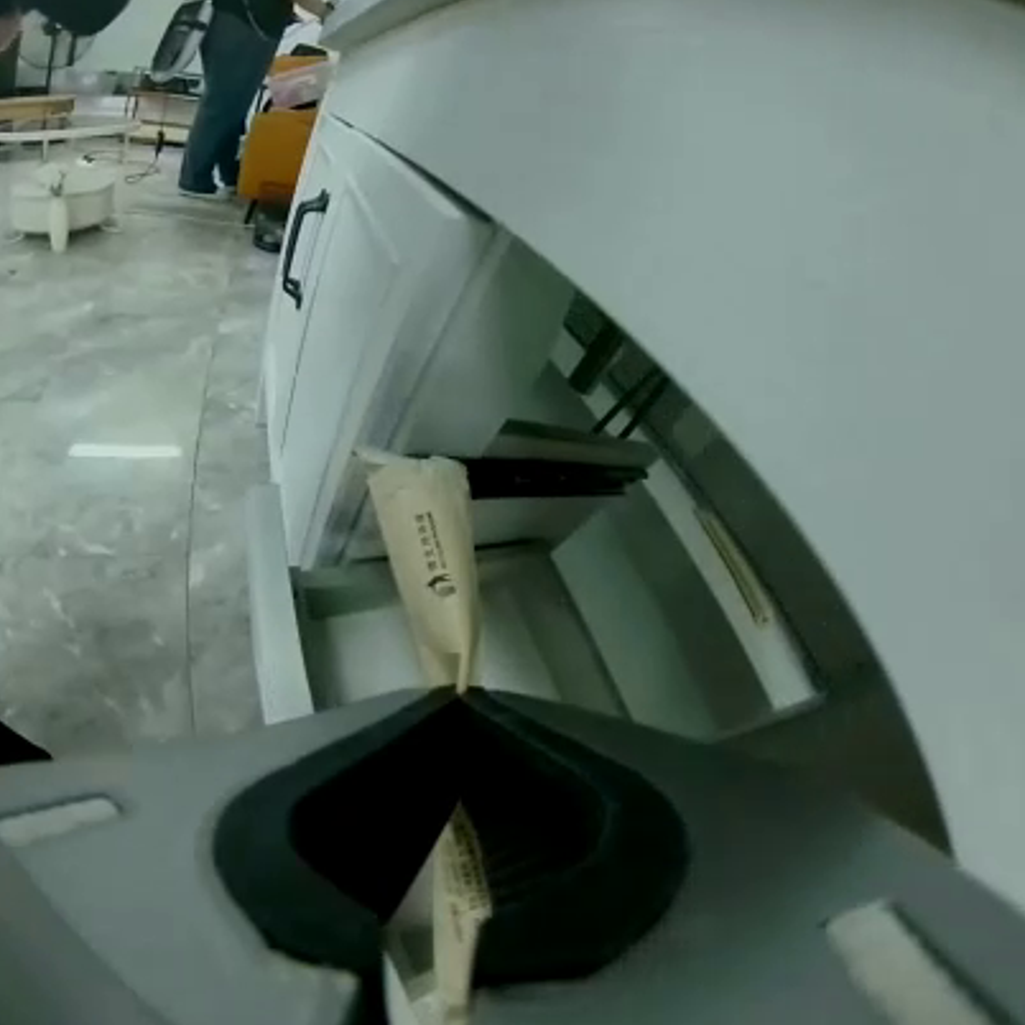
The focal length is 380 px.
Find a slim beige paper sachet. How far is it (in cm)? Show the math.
Pixel: (424, 557)
Endpoints: (394, 576), (476, 558)
Size in the image = √((476 - 394)² + (576 - 558)²) = 84 px
True size ≈ 2.6 cm
Distance from the camera = focal length × true size / size in the image = 380 × 2.6 / 84 = 11.8 cm
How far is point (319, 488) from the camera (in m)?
0.261
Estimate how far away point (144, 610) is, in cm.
49.7
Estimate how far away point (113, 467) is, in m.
0.599
